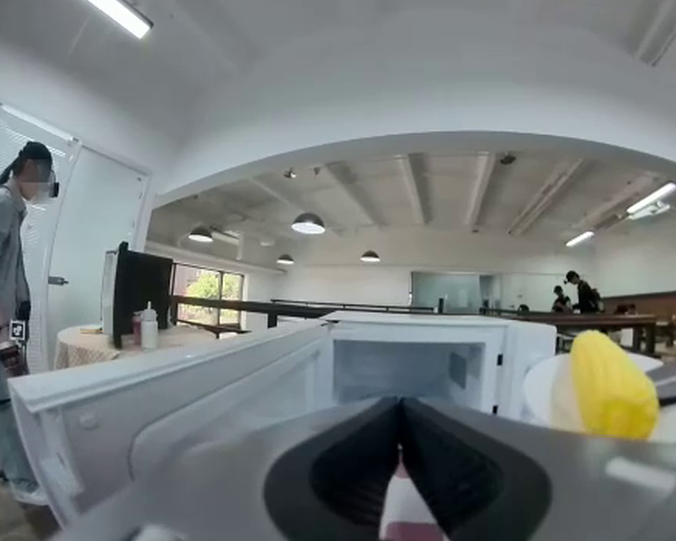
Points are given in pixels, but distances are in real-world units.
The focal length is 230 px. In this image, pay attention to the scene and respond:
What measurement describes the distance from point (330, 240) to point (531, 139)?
402.1 centimetres

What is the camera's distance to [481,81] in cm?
114.6

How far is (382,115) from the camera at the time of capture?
142.8 centimetres

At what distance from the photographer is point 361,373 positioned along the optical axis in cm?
62.3

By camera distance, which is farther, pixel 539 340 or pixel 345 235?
pixel 345 235

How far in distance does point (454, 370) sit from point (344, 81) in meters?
2.08

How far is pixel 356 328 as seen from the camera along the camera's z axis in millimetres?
381

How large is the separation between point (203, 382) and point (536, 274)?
5.13m

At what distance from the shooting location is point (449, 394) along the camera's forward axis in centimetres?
50.2

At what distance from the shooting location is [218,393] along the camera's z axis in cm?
13.3

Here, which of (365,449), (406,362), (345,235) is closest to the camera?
(365,449)

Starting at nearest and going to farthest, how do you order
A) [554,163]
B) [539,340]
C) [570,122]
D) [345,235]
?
1. [539,340]
2. [570,122]
3. [554,163]
4. [345,235]

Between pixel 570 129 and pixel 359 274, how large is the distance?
3.90m

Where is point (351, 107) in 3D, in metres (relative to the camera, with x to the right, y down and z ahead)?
(0.055, -1.195, 1.536)

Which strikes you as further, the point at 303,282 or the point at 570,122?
the point at 303,282

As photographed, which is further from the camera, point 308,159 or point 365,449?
point 308,159

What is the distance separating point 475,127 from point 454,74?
48.8cm

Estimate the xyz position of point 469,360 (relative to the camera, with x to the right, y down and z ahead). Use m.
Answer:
(0.270, 0.193, 0.415)

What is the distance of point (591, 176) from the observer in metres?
2.12

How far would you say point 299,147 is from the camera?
1694 mm

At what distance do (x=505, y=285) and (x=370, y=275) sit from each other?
2.64 metres

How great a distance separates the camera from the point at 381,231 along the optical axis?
14.892ft

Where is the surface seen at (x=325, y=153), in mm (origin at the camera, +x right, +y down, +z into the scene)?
(-117, -883, 1703)
